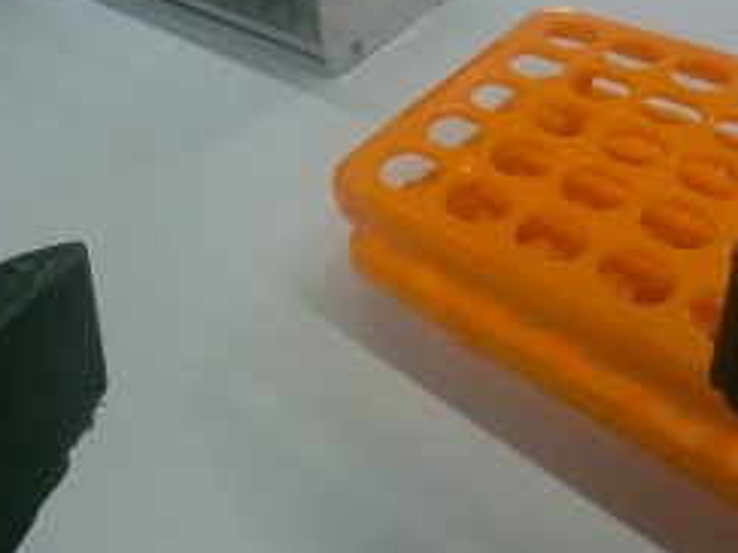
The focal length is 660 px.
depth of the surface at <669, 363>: 142 mm
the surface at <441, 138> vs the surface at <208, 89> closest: the surface at <441, 138>
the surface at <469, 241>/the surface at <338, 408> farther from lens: the surface at <338, 408>
